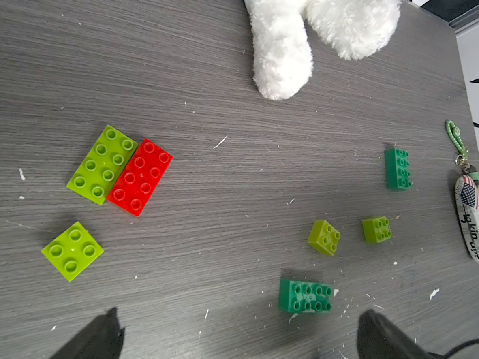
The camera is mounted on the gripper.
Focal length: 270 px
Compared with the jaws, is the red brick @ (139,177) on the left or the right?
Left.
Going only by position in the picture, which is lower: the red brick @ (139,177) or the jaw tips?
The jaw tips.
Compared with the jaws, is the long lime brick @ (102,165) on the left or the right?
Left.
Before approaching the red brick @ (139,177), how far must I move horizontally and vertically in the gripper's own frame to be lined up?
Left by 3.4 inches, down by 1.0 inches.
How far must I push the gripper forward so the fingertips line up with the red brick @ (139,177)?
6.3 inches.
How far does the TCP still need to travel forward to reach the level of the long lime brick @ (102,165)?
6.3 inches.
